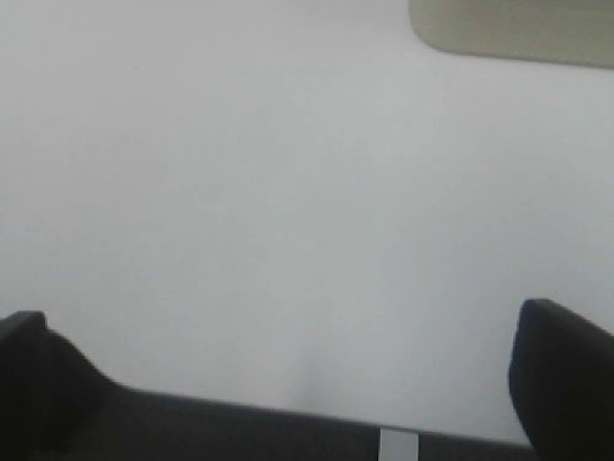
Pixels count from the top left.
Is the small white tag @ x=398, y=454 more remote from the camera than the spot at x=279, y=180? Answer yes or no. no
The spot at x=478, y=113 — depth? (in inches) roughly 15.1 inches
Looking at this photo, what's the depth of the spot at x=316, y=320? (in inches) roughly 13.1 inches
